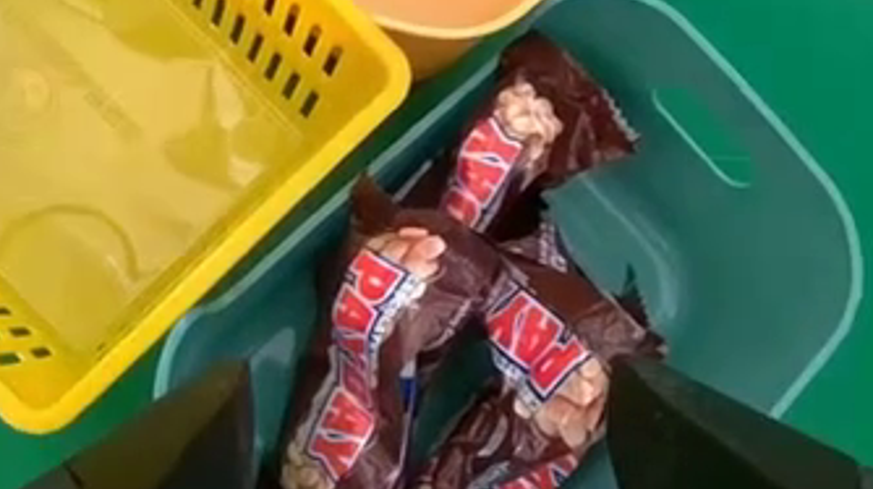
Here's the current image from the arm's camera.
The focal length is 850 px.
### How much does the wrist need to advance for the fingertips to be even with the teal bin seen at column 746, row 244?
About 117 mm.

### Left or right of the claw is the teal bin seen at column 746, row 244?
Right.

